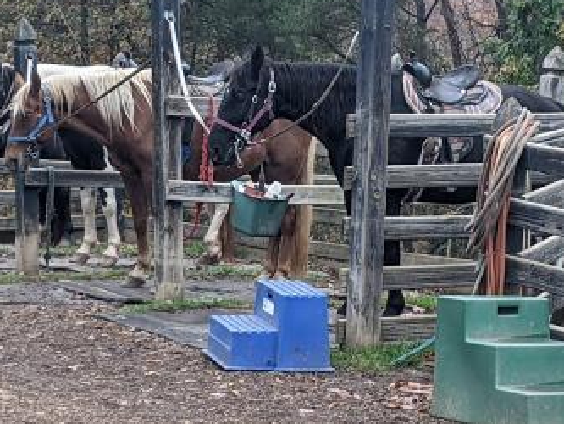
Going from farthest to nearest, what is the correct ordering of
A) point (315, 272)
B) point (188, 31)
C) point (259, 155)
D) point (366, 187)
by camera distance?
1. point (188, 31)
2. point (315, 272)
3. point (259, 155)
4. point (366, 187)

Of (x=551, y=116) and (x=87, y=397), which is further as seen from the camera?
(x=551, y=116)

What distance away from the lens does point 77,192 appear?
18.2 meters

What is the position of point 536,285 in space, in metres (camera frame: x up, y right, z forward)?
(-0.39, 1.34, 7.56)

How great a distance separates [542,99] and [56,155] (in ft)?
18.7

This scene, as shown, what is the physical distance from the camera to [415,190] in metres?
10.0

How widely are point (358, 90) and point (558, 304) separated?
185 centimetres

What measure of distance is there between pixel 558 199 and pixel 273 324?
5.91ft

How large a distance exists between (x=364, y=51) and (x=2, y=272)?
592 centimetres

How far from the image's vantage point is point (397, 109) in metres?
10.0

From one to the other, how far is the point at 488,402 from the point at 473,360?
0.21 m

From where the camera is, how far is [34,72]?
12129 millimetres

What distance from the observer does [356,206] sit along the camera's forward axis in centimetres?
871

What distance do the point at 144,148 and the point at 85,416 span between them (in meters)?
5.40

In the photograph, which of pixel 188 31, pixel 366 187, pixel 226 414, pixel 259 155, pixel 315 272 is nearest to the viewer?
pixel 226 414

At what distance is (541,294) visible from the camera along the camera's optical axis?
8.09 meters

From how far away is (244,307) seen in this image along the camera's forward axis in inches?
430

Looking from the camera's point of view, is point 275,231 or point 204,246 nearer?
point 275,231

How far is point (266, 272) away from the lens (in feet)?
37.9

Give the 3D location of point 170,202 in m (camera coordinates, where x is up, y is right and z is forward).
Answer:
(0.07, -0.83, 10.50)

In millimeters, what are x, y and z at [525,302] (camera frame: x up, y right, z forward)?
(-451, 1215, 7140)

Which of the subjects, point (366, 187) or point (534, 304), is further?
point (366, 187)

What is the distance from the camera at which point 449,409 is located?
7054 mm
